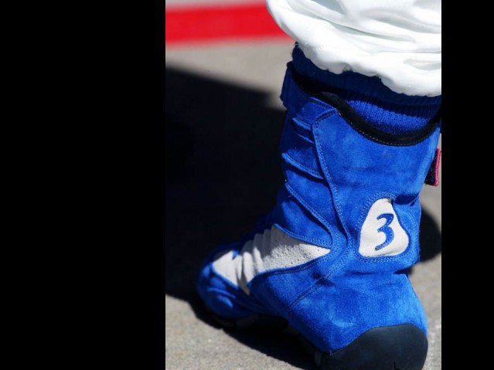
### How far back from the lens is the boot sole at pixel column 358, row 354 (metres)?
0.821 metres

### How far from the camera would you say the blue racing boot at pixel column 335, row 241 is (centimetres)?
82.9 centimetres

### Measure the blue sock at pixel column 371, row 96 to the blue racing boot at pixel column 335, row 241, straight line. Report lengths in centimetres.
10.5 centimetres

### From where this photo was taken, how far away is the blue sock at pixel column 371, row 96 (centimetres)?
80.3 centimetres

